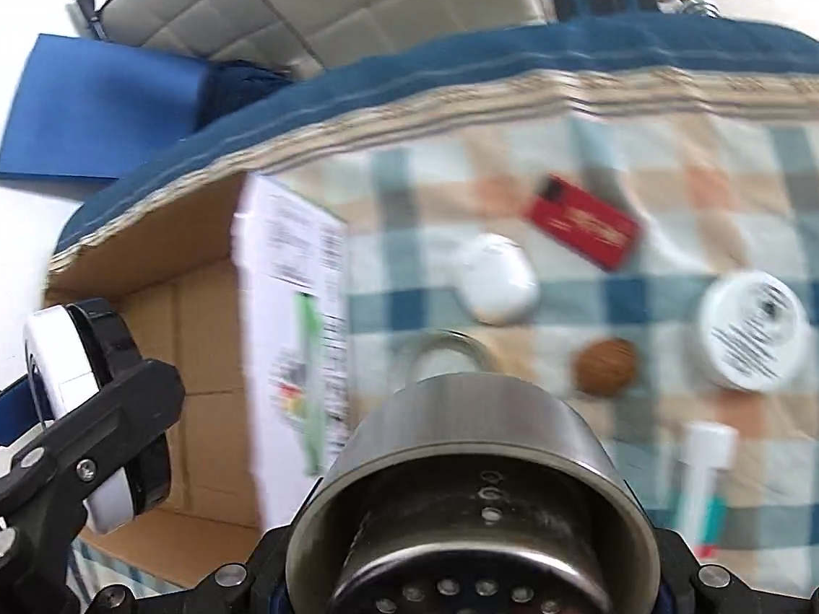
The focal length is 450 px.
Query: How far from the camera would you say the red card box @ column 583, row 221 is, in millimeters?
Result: It's roughly 225mm from the lens.
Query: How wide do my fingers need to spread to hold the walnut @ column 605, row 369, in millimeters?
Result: Looks like 36mm.
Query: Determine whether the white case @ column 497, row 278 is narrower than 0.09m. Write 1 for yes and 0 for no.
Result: 1
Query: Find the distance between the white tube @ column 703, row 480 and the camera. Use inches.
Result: Estimated at 8.2in.
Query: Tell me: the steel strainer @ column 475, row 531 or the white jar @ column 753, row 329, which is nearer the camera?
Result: The steel strainer, I think.
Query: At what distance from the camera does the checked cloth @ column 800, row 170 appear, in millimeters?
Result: That's 182mm.
